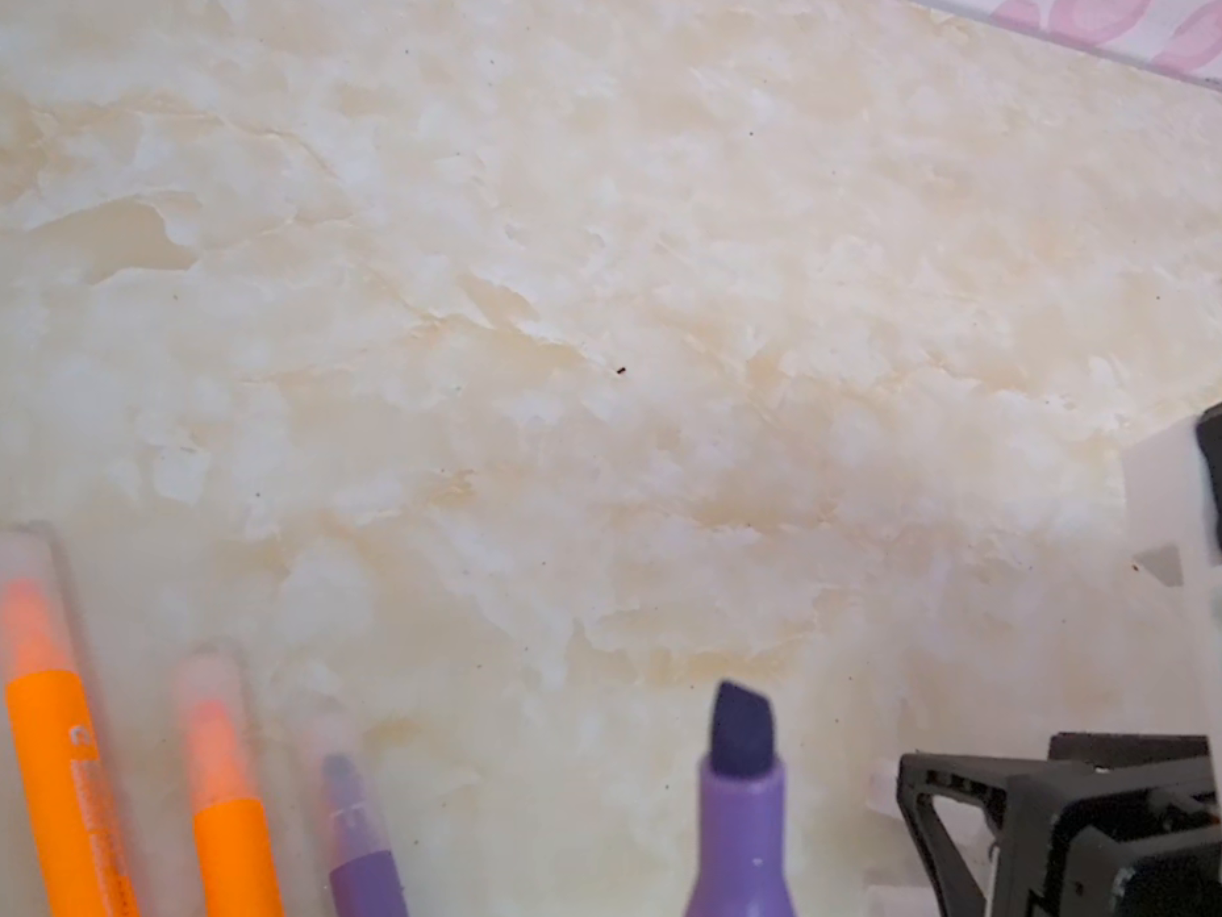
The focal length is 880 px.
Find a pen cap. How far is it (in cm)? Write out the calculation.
Pixel: (208, 683)
Endpoints: (202, 648), (226, 800)
Apparent size = √((226 − 202)² + (800 − 648)²) = 154 px
Real size ≈ 4.0 cm
Depth = focal length × real size ÷ apparent size = 880 × 4.0 ÷ 154 = 22.9 cm
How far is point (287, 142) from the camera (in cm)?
30.7
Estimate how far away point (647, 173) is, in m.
0.358
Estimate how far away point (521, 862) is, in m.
0.239
